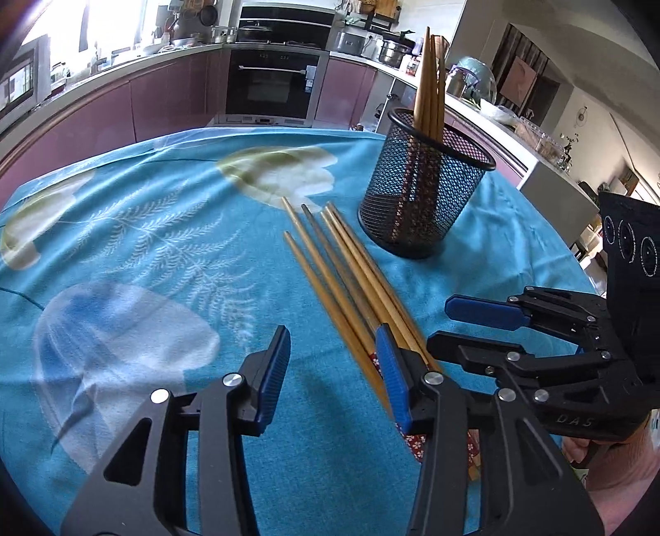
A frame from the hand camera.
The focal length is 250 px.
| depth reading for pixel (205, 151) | 228 millimetres. |
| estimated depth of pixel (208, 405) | 62 millimetres. |
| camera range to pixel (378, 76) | 1482 millimetres. |
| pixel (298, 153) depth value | 263 millimetres. |
